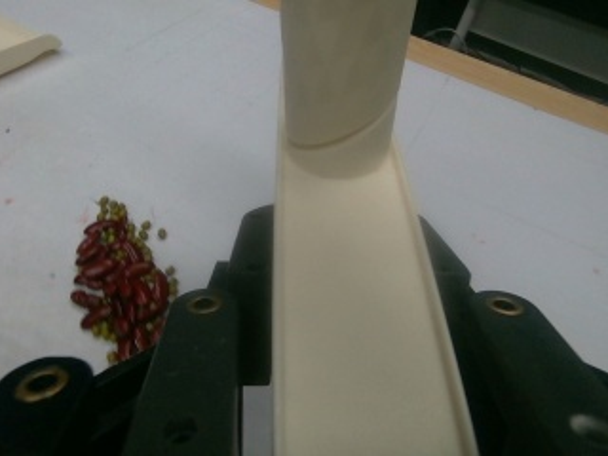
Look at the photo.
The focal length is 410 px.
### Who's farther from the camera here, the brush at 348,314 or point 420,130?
point 420,130

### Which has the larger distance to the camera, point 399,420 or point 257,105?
point 257,105

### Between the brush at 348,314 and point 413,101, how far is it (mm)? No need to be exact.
approximately 306 millimetres

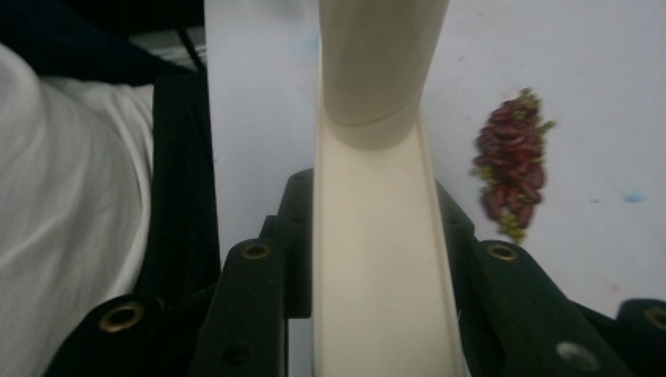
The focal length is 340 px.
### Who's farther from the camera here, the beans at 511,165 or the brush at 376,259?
the beans

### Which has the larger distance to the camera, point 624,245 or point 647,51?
point 647,51

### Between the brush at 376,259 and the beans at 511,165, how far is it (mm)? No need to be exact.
approximately 156 millimetres

